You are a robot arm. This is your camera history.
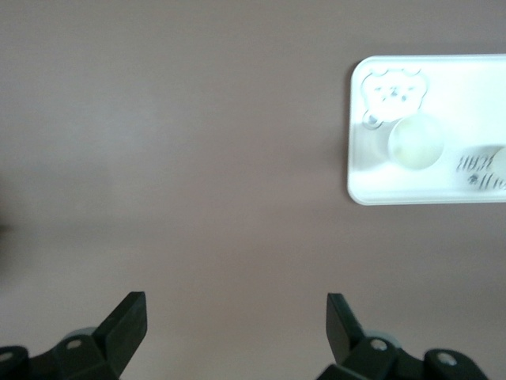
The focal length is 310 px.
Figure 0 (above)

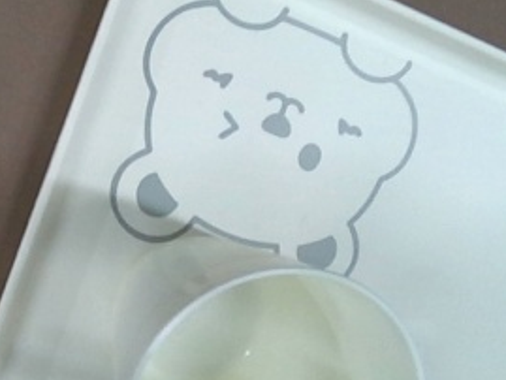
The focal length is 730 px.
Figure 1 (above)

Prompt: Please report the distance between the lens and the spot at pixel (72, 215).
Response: 23.3 centimetres.

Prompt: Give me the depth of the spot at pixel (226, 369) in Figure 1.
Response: 25.5 centimetres.

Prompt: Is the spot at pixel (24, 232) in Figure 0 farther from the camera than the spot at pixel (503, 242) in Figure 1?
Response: Yes.

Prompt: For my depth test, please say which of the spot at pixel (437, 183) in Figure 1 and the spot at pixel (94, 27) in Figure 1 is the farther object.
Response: The spot at pixel (437, 183) in Figure 1.

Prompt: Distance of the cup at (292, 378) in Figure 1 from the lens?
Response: 24.9 centimetres.

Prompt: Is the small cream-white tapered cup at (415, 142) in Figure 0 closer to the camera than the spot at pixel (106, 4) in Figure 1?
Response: No.

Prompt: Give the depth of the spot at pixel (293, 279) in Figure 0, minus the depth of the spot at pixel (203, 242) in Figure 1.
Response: 26.7 centimetres.

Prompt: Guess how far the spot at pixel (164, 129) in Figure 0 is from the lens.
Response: 46.9 centimetres.

